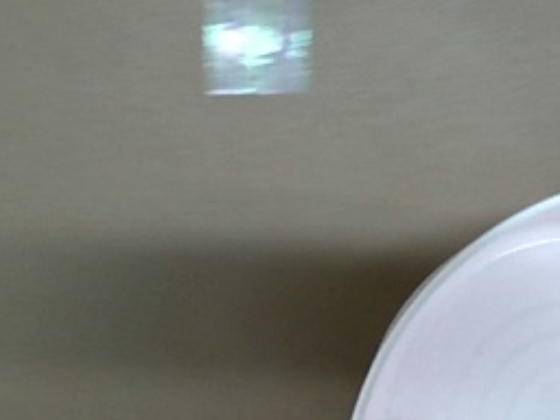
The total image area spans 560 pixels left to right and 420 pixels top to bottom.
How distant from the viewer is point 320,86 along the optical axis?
0.703ft

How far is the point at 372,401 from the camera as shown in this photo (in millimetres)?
182

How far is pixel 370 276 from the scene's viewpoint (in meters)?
0.217

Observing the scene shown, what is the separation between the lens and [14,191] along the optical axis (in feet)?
0.738

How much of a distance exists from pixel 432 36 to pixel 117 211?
9.1 cm

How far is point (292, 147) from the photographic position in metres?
0.216

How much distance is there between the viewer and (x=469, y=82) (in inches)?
8.27

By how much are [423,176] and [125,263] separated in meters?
0.079

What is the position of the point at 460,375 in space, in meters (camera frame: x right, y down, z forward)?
(0.040, 0.037, 0.186)

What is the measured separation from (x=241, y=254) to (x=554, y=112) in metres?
0.088

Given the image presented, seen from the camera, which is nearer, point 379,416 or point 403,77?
point 379,416

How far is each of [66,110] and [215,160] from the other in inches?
1.55

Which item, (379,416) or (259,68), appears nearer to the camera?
(379,416)

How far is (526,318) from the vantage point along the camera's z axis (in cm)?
18.4

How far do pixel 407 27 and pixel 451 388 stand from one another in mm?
89

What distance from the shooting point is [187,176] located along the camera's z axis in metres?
0.220

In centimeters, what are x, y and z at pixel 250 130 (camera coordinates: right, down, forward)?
(-0.7, -2.0, 21.7)

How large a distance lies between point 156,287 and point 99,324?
0.017 meters

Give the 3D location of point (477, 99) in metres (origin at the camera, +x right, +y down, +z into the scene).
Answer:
(0.050, -0.028, 0.210)

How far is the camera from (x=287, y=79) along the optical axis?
0.705 ft
